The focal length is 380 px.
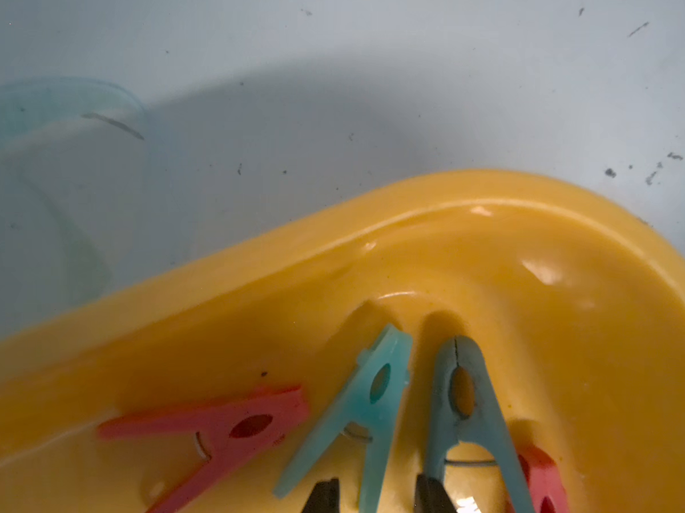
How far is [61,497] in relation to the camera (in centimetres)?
11.4

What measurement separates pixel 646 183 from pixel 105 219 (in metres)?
0.18

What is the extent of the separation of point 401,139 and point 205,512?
4.77 inches

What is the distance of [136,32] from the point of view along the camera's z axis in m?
0.12

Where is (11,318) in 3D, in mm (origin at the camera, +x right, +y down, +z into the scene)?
(-94, 17, 120)

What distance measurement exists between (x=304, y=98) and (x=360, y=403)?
0.09 m

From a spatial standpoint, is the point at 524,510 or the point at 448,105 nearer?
the point at 524,510

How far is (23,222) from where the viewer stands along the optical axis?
121 mm

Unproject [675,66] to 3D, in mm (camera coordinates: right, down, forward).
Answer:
(120, -64, 129)

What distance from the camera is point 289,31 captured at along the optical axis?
126 millimetres

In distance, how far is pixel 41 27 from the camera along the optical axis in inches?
4.91

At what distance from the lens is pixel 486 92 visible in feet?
0.42

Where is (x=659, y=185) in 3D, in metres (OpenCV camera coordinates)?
(0.113, -0.023, 0.126)

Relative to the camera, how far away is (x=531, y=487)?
4.37 inches

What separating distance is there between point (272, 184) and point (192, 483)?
0.08m

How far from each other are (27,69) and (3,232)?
0.05 m

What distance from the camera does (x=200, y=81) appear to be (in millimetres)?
125

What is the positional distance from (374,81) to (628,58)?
92 millimetres

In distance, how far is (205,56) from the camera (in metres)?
0.12

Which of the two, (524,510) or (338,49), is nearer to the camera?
(524,510)
